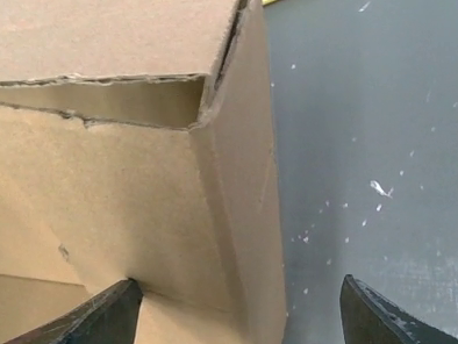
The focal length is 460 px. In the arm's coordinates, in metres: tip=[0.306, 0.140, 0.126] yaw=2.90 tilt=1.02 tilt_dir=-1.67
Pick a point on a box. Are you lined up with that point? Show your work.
Box: pixel (77, 136)
Where the gripper would land if lowered straight down: (239, 288)
Offset right in the picture ≈ -0.026 m
Offset up in the picture ≈ 0.034 m
Picture right, in the arm's axes = (cos(yaw), sin(yaw)) = (cos(2.90), sin(2.90)) = (-0.971, 0.239)
Picture up, in the arm's axes = (-sin(yaw), cos(yaw)) = (-0.239, -0.971)
Move = offset right · picture right + offset up · picture up = -0.026 · (-0.971, 0.239) + 0.034 · (-0.239, -0.971) = (0.017, -0.039) m
New position = tip + move = (0.306, 0.140) + (0.017, -0.039) = (0.323, 0.101) m
Length of the move = √(0.017² + (-0.039)²) = 0.043 m
Lined up (within 0.02 m)? 0.043 ≥ 0.02, so no
